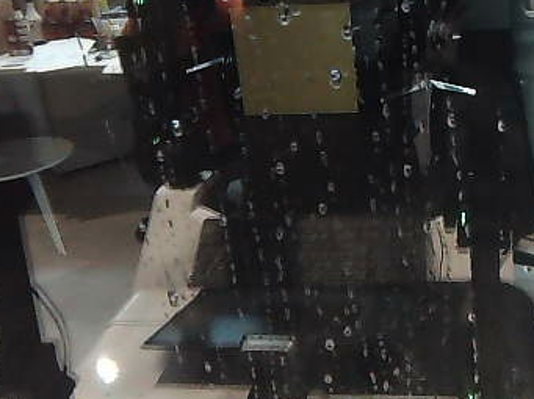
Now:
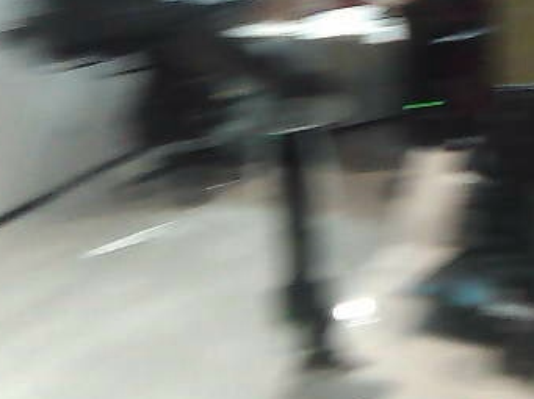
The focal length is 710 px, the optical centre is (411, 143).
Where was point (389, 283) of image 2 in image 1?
[132, 334]
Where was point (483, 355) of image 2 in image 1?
[236, 395]
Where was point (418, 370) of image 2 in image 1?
out of view
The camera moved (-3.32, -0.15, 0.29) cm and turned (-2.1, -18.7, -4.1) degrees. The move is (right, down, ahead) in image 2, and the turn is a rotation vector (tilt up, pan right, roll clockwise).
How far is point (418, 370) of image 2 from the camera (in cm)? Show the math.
In image 1: out of view, so can't triangulate
Depth ≈ 109.4 cm
